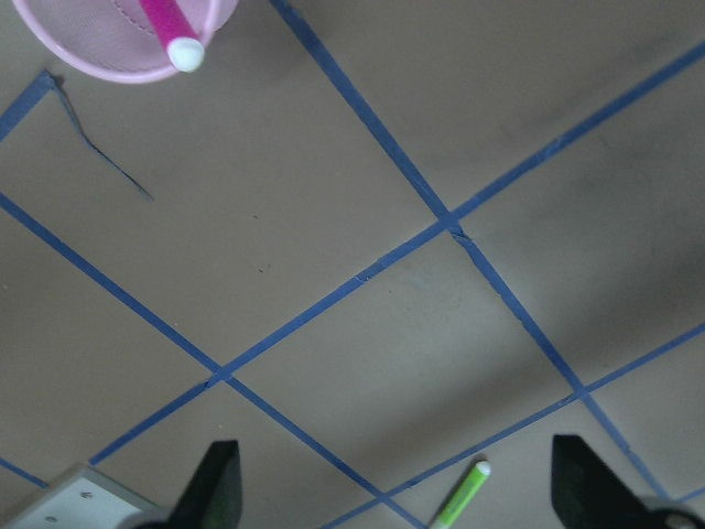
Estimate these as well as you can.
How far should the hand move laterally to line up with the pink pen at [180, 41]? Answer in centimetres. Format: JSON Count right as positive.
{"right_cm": -8.4}

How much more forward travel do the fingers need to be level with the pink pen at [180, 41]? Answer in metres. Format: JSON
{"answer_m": 0.067}

